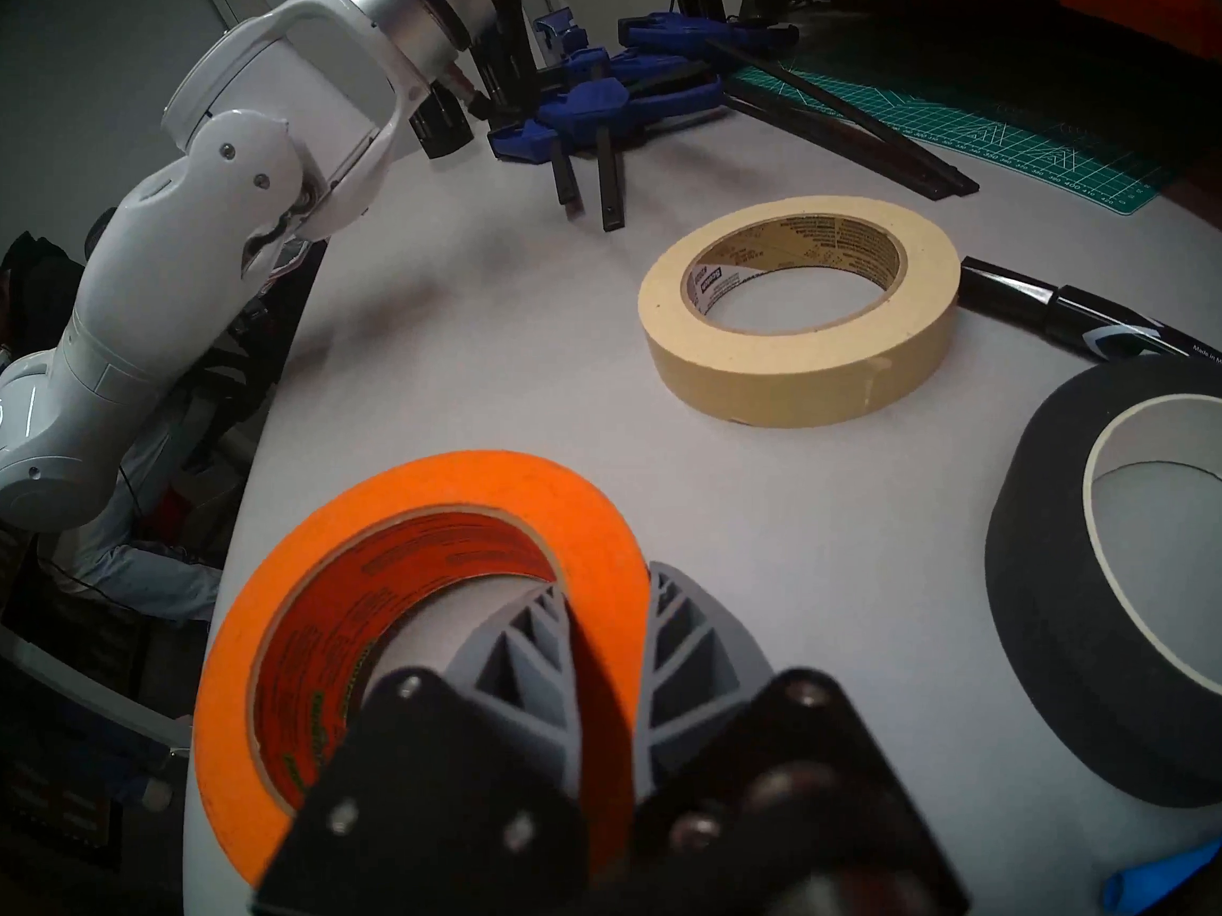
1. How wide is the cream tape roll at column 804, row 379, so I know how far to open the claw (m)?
About 0.105 meters, judging by the image.
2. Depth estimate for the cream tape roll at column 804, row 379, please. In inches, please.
The cream tape roll at column 804, row 379 sits about 6.0 inches away.
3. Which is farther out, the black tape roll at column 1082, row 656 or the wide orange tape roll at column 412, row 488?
the wide orange tape roll
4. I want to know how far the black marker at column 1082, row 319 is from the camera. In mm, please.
Somewhere near 139 millimeters.
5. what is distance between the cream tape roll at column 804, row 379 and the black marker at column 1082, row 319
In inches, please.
It comes to 3.7 inches.
